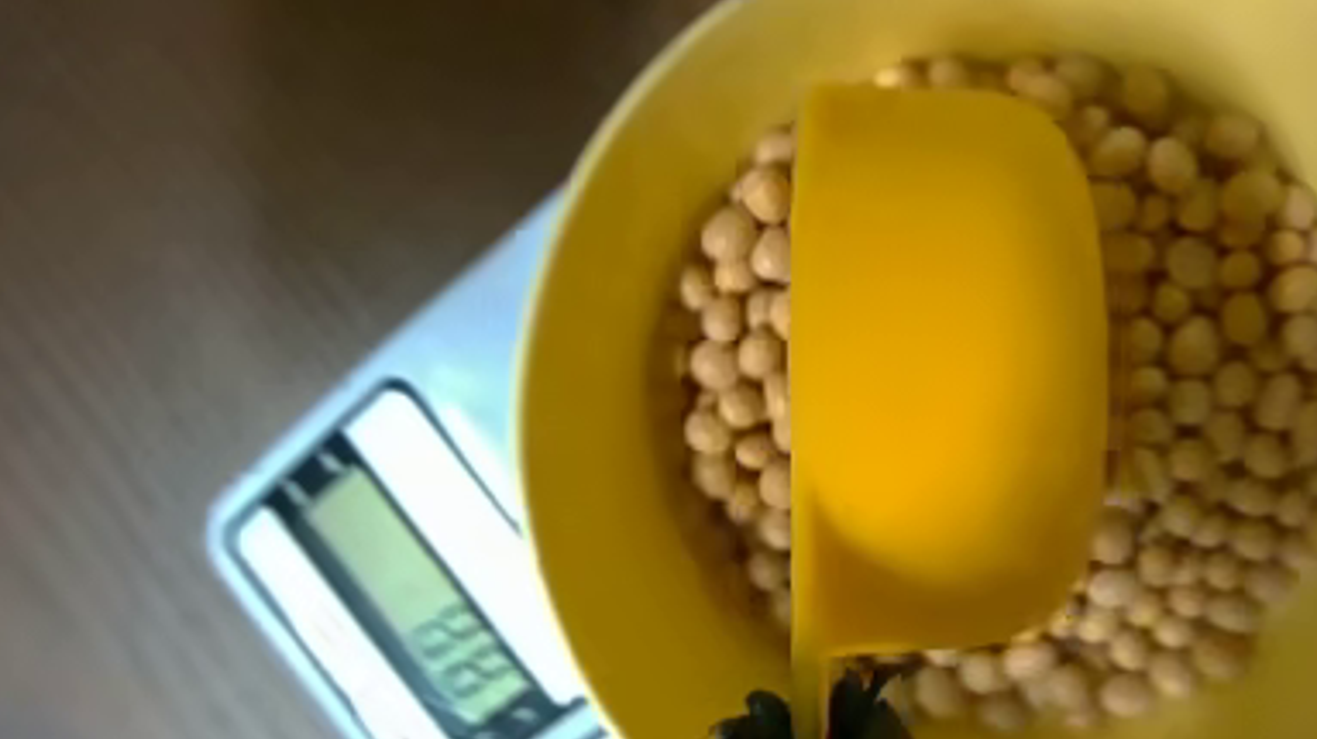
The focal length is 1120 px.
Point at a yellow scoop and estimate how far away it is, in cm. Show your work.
Pixel: (947, 359)
Opposite edges: (949, 91), (949, 644)
Span in pixels = 644 - 91 = 553 px
True span ≈ 5.3 cm
Depth = focal length · true span / span in pixels = 1120 · 5.3 / 553 = 10.7 cm
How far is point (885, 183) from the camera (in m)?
0.102
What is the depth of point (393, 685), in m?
0.213
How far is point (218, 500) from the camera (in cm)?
23.1
